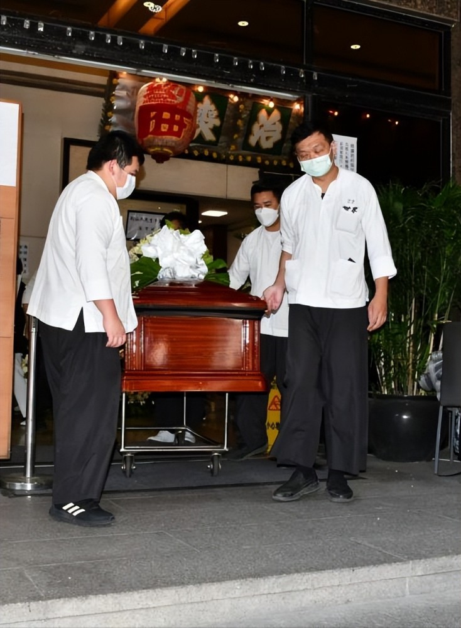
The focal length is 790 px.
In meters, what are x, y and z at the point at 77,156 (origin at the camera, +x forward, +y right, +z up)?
(9.80, -1.89, 1.94)

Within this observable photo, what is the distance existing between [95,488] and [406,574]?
141 centimetres

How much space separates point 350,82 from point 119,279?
3303mm

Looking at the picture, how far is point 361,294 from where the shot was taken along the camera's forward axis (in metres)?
4.32

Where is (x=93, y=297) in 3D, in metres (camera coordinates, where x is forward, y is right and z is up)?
(3.48, -0.60, 0.07)

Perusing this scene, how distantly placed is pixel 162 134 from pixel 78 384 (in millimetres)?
4013

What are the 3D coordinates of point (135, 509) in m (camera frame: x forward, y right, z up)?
(3.90, -0.46, -0.96)

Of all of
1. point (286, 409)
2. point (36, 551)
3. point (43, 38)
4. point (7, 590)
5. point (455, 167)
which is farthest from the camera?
point (455, 167)

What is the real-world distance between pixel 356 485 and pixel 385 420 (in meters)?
0.98

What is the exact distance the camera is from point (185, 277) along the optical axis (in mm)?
4676

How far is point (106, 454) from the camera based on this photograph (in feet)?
11.8

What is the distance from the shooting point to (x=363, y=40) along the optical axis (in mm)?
6328

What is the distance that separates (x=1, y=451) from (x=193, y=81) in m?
3.01

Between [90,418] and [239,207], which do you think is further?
[239,207]

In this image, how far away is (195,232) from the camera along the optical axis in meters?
4.82

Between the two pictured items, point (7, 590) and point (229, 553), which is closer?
point (7, 590)

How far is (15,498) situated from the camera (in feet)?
13.6

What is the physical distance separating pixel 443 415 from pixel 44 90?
6.51 metres

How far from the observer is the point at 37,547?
3156mm

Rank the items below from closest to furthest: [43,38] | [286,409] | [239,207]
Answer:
[286,409]
[43,38]
[239,207]

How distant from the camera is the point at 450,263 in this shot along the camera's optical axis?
552 cm

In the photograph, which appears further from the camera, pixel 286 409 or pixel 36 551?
pixel 286 409

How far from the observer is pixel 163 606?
2.63 m
